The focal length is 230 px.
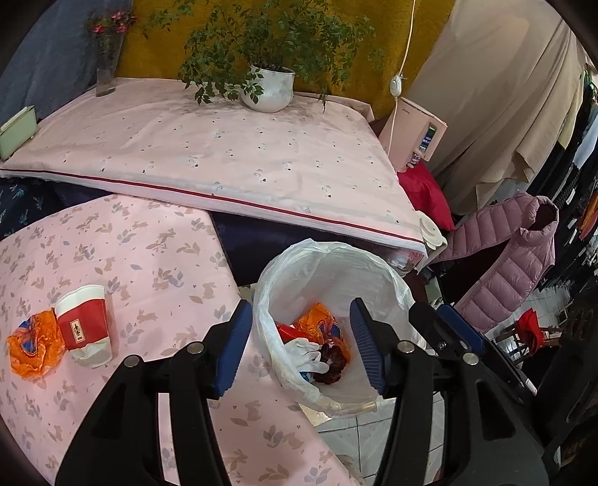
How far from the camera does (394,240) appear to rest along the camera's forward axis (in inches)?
15.88

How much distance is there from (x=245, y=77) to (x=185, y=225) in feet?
1.530

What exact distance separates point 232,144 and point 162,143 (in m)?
0.157

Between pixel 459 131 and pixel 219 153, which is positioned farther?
pixel 459 131

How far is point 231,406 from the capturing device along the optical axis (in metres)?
0.194

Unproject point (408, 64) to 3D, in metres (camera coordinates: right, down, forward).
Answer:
(0.376, -0.617, 0.551)

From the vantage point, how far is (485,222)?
62.9 cm

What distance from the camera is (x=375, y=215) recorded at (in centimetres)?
40.2

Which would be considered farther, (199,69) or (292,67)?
(292,67)

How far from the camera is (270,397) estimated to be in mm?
211

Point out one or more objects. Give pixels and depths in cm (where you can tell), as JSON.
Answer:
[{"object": "red-and-white paper cup", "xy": [87, 326]}, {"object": "crumpled orange wrapper", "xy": [33, 347]}, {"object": "bag-lined bin", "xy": [336, 262], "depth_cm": 37.9}]

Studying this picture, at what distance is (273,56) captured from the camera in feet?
1.733

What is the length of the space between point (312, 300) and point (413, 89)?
32.35 inches

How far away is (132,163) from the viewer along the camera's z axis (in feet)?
1.031

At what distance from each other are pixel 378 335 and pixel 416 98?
3.068ft

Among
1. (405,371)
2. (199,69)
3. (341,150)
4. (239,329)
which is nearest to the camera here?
(405,371)

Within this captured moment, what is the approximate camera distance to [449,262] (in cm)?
75.6

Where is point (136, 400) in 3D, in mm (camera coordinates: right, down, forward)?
(-51, 50, 46)
